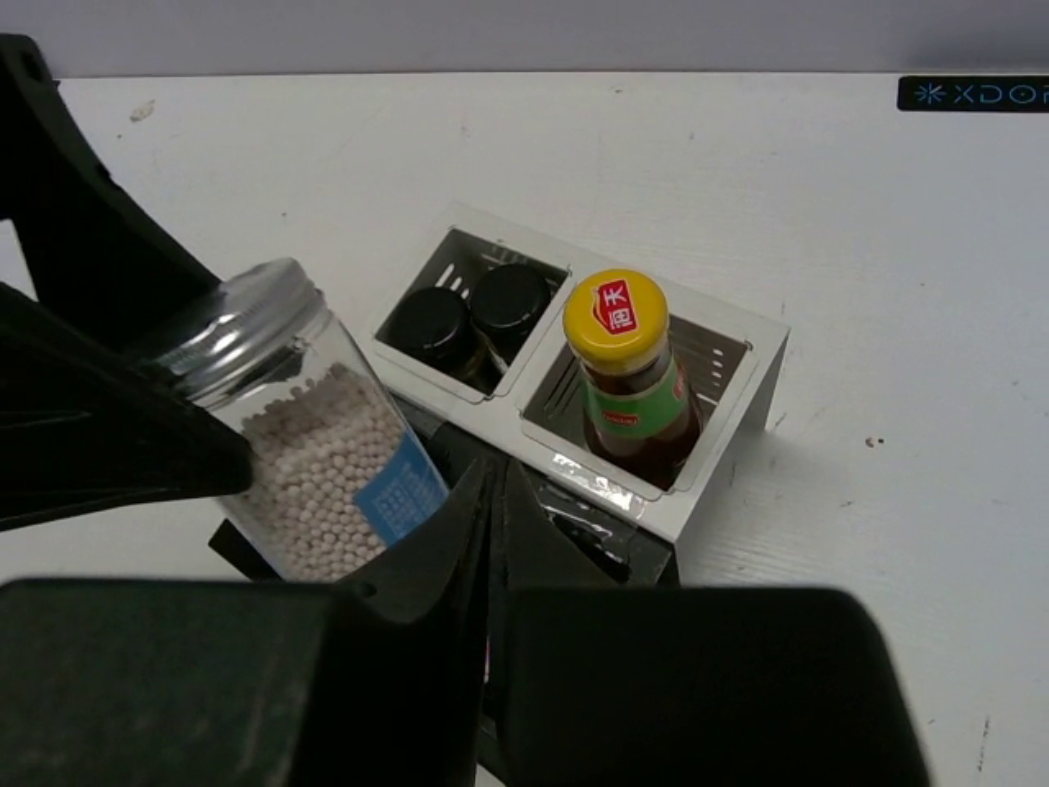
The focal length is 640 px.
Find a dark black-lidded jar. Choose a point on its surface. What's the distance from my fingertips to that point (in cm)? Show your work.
Where the fingertips would meet: at (497, 474), depth ≈ 14.9 cm
Dark black-lidded jar: at (431, 328), depth ≈ 31.8 cm
Ahead = object depth - fingertip depth = 31.8 - 14.9 = 16.9 cm
Right of the fingertips ≈ -4.0 cm
Down from the fingertips ≈ -5.3 cm
Distance = √(ahead² + right² + down²) = √(16.9² + (-4.0)² + (-5.3)²) = 18.2 cm
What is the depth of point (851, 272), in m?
0.419
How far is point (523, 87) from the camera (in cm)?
55.5
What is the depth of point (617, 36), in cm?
50.8
